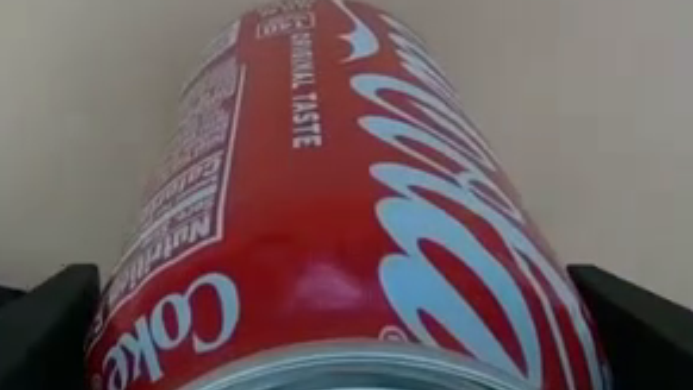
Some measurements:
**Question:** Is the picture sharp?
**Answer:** No, it's somewhat soft and blurry, especially in the small print.

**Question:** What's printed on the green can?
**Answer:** The can is red; it says Coca-Cola.

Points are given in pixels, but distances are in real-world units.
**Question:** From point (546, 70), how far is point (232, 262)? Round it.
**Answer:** 13 cm

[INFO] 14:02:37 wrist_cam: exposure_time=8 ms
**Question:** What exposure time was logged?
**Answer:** 8 ms

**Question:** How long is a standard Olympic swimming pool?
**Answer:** 50 metres

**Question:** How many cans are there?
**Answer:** One.

